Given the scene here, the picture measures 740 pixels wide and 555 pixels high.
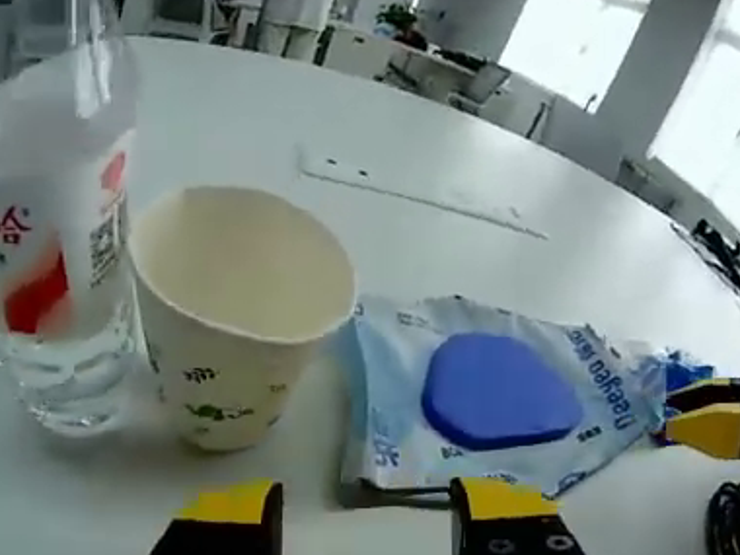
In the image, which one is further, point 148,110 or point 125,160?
point 148,110

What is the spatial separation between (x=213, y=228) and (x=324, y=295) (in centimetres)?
4.6

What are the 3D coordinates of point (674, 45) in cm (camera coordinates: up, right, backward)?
(176.5, 224.8, -204.8)

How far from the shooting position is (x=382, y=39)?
280.3cm

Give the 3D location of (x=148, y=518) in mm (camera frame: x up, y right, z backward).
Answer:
(-84, -79, -112)

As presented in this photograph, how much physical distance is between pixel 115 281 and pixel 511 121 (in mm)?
4107

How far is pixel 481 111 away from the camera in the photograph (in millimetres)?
3072

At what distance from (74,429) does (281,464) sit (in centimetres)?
8.5

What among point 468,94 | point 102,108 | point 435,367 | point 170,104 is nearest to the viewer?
point 102,108

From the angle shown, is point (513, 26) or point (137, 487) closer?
point (137, 487)

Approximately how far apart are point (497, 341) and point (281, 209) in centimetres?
15.7

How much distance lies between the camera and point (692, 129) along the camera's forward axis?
1.992m

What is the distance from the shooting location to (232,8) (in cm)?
216.9

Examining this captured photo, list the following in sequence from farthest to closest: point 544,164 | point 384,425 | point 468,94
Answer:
point 468,94 > point 544,164 > point 384,425

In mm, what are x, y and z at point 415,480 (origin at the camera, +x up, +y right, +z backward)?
(-81, 19, -151)

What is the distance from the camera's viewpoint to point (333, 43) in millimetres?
2666

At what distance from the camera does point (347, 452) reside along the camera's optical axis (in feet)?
0.495

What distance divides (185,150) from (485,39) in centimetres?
519.1

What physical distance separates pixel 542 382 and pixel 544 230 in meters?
0.296

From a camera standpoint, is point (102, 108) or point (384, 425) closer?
point (102, 108)

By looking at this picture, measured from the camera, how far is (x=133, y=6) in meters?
3.261

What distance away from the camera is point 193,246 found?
0.131 m

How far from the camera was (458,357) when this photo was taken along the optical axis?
21.3 cm
